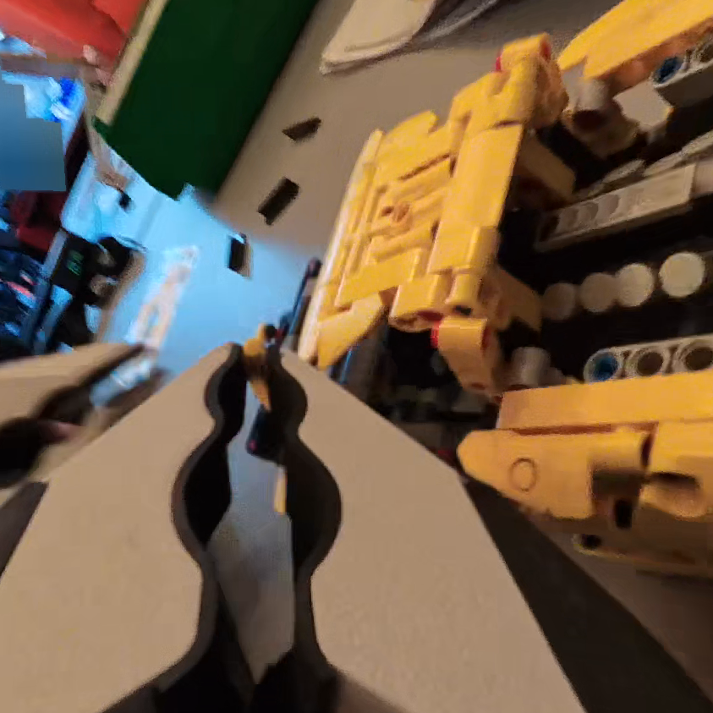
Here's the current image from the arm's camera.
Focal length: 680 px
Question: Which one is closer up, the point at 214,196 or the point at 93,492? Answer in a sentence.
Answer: In this photo, of the point at 214,196 and the point at 93,492, the one closer to the camera is the point at 93,492.

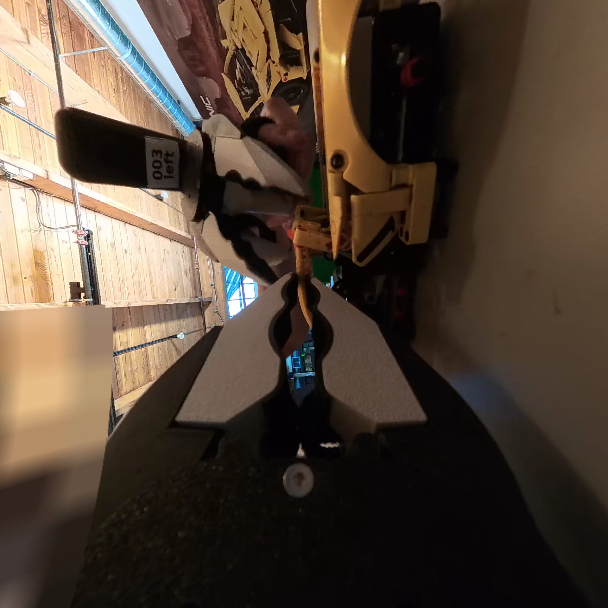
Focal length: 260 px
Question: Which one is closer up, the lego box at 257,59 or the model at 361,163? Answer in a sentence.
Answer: In this photo, of the lego box at 257,59 and the model at 361,163, the one closer to the camera is the model.

